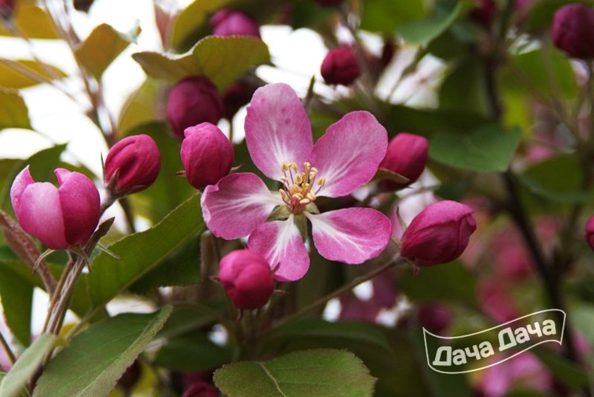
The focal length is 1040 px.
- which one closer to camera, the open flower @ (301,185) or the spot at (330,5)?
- The open flower @ (301,185).
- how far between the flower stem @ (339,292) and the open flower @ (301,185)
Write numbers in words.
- One inch.
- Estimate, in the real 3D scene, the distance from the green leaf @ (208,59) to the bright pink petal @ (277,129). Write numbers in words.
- One inch.
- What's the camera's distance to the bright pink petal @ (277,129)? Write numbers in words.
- Eight inches.
